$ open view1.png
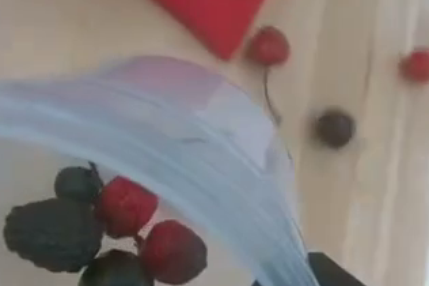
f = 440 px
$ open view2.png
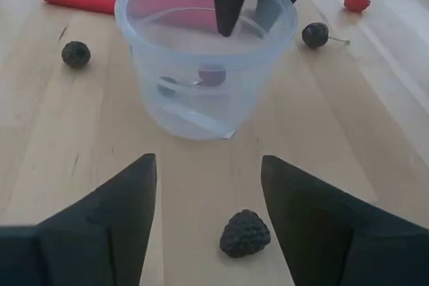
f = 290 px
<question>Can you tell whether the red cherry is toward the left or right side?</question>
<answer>Right</answer>
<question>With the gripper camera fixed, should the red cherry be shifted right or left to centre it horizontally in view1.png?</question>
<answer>Right</answer>
